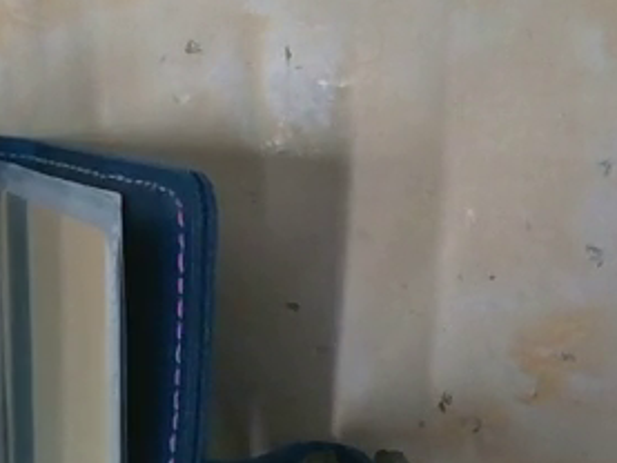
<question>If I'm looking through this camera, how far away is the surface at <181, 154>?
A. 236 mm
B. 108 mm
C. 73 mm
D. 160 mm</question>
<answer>D</answer>
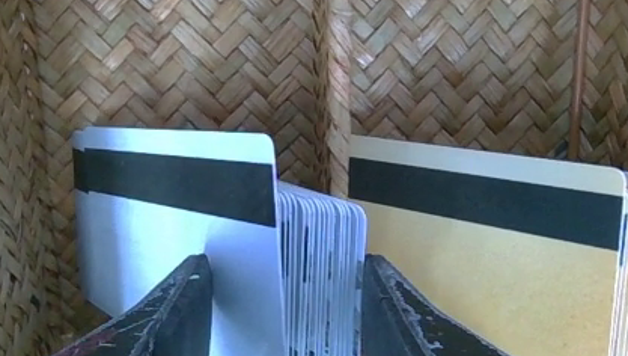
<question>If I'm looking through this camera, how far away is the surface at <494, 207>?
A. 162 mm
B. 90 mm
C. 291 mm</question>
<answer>A</answer>
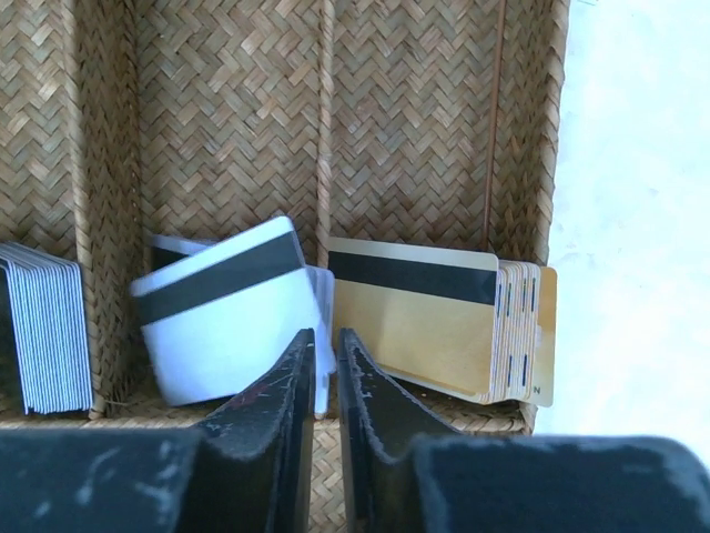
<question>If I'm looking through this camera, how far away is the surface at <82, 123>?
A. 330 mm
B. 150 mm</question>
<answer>B</answer>
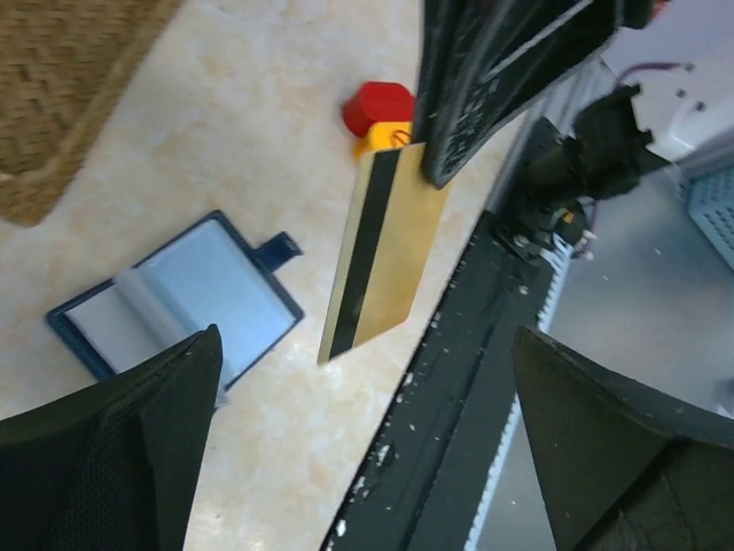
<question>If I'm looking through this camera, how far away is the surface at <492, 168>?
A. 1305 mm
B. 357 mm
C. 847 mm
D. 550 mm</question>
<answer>D</answer>
